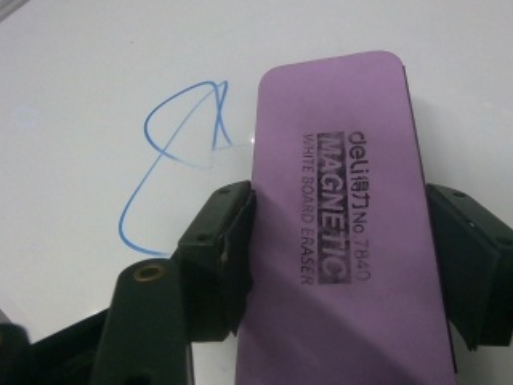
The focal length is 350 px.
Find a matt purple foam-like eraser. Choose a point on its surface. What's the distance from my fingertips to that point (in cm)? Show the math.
Where the fingertips would meet: at (330, 212), depth ≈ 11.2 cm
Matt purple foam-like eraser: at (343, 324), depth ≈ 7.6 cm
Forward = object depth - fingertip depth = 7.6 - 11.2 = -3.6 cm
Right of the fingertips ≈ 0.0 cm
Down from the fingertips ≈ 2.2 cm
Distance = √(forward² + right² + down²) = √((-3.6)² + 0.0² + 2.2²) = 4.2 cm
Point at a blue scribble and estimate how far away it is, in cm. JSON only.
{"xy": [218, 87], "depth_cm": 16.7}
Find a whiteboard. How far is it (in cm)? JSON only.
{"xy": [111, 84], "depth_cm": 18.1}
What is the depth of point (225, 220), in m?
0.077
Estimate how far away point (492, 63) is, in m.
0.148
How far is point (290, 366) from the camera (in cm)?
7.5
